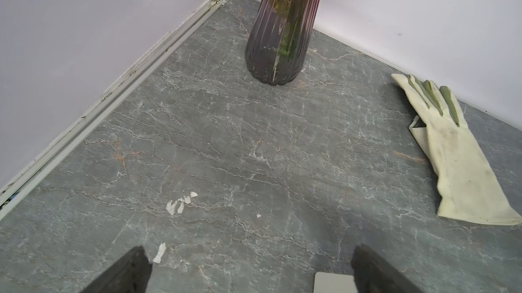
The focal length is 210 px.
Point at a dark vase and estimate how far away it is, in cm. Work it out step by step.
Position in the image: (281, 31)
Edge pixels: (259, 9), (313, 23)
Span in the image = √((313 - 259)² + (23 - 9)²) = 56 px
Physical span ≈ 7.7 cm
Depth = focal length × physical span / span in the image = 210 × 7.7 / 56 = 28.9 cm
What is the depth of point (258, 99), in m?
0.350
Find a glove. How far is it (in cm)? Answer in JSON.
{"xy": [475, 200], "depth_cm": 31.3}
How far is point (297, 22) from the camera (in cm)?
28.5
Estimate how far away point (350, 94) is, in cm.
38.3
